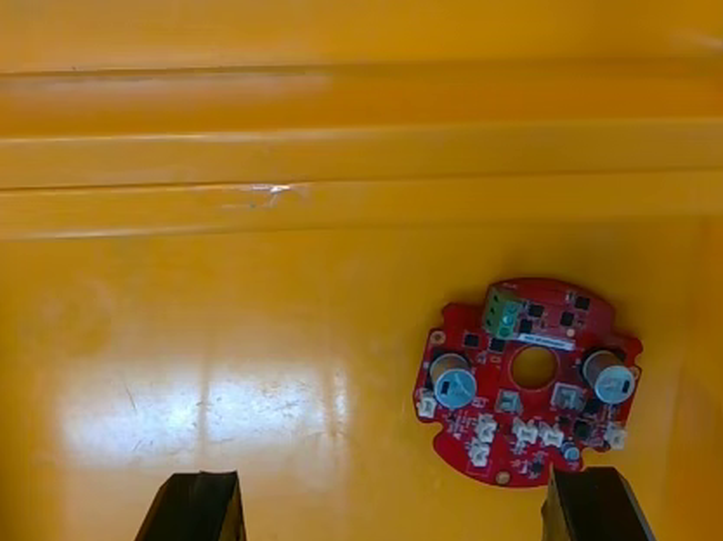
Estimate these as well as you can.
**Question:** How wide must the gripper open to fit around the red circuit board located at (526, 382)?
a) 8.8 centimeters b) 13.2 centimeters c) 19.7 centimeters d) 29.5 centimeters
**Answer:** a)

